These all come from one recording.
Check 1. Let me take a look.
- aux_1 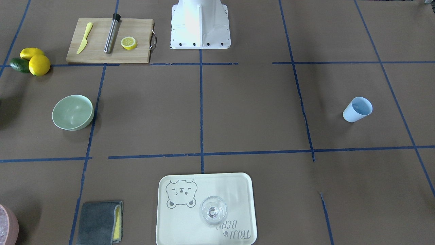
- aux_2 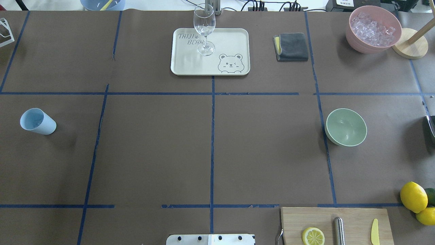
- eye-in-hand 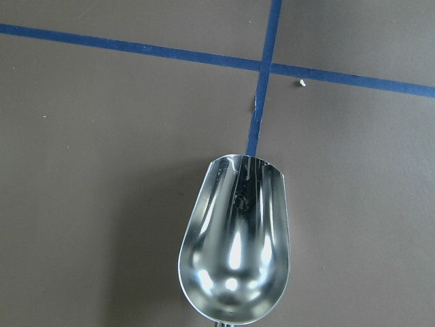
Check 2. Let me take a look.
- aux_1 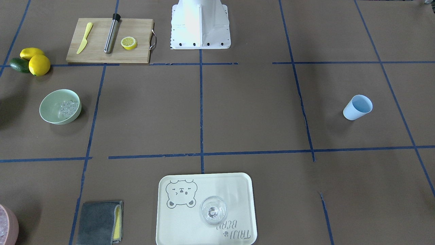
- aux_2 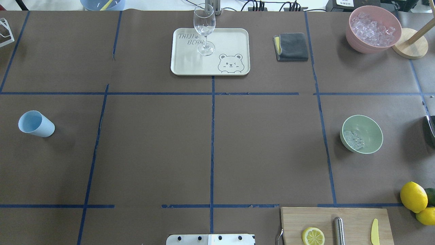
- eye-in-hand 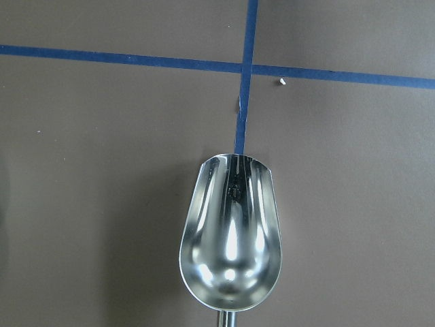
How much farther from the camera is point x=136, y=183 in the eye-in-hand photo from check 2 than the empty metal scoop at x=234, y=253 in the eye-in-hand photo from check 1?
5.0 centimeters

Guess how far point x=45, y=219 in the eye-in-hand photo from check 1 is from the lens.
32.3 centimeters

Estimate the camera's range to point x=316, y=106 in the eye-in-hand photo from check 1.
30.8 centimeters

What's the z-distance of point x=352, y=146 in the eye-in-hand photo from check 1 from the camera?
30.7 centimeters

